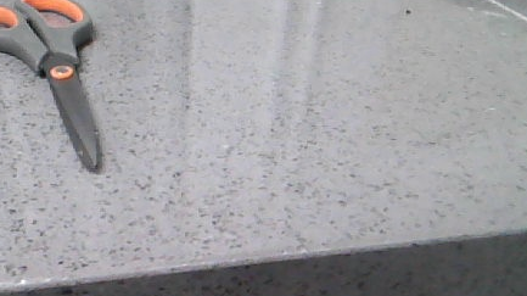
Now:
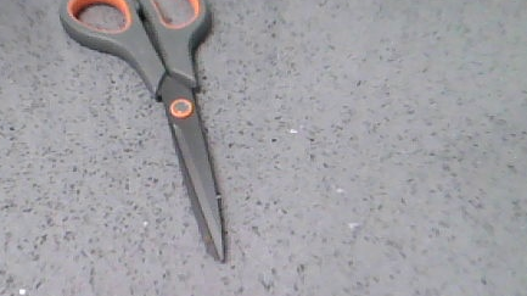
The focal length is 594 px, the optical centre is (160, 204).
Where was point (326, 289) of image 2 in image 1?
[202, 187]
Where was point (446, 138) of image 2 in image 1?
[308, 93]
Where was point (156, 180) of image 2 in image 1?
[34, 125]
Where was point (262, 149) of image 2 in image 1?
[140, 103]
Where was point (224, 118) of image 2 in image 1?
[105, 87]
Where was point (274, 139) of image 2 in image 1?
[152, 98]
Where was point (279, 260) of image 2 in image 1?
[155, 170]
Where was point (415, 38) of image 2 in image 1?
[276, 41]
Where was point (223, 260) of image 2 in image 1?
[97, 170]
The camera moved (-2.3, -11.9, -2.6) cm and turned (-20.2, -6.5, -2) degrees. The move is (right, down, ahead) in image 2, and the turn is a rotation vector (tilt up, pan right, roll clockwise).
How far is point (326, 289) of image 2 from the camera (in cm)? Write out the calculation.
Match in image 1: (202, 187)
Lens distortion: small
Corrected for the turn = (202, 187) rotated by (20.2, 6.5, 2) degrees = (282, -33)
Parallax in y = -33 - 289 = -322 px
Pixels from centre = -33 - 204 = -237 px
Depth = (focal length * move down - pixels from centre * move ahead) / parallax = (594 * (-11.9) - (-237) * (-2.6)) / (-322) = (-7068.6 - 616.2) / (-322) = -7684.8 / (-322) = 23.9 cm
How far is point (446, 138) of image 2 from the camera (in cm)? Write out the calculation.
Match in image 1: (308, 93)
Lens distortion: small
Corrected for the turn = (308, 93) rotated by (20.2, 6.5, 2) degrees = (419, -152)
Parallax in y = -152 - 138 = -290 px
Pixels from centre = -152 - 204 = -356 px
Depth = (focal length * move down - pixels from centre * move ahead) / parallax = (594 * (-11.9) - (-356) * (-2.6)) / (-290) = (-7068.6 - 925.6) / (-290) = -7994.2 / (-290) = 27.6 cm
